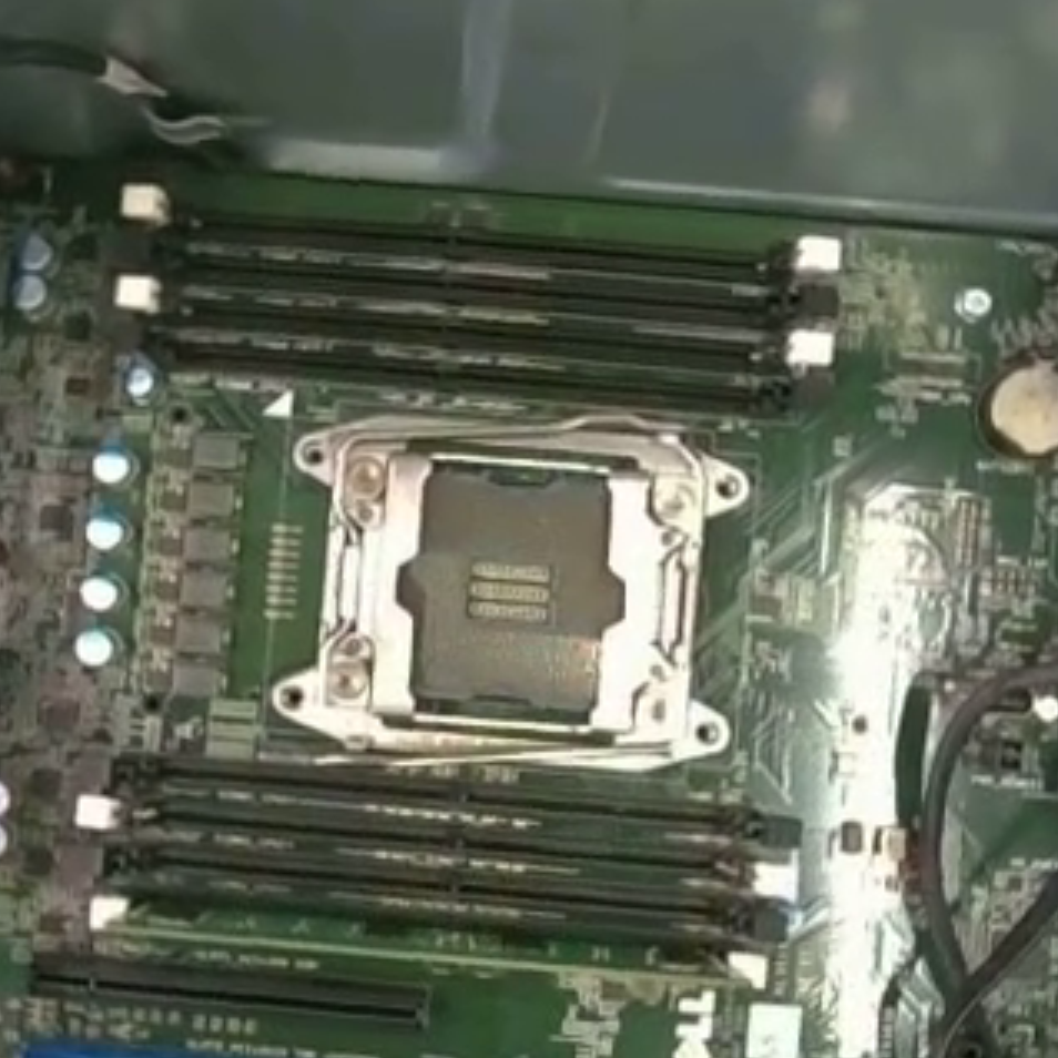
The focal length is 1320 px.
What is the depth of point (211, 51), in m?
0.249
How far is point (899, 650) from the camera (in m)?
0.297
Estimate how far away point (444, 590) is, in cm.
29.8
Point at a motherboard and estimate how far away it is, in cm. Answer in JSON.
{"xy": [370, 617], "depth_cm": 29.5}
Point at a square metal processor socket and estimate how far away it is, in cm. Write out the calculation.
Position in the image: (514, 583)
Opposite edges: (328, 581), (697, 595)
Size in pixels = √((697 − 328)² + (595 − 581)²) = 369 px
Actual size ≈ 8.3 cm
Distance = focal length × actual size ÷ size in pixels = 1320 × 8.3 ÷ 369 = 29.7 cm
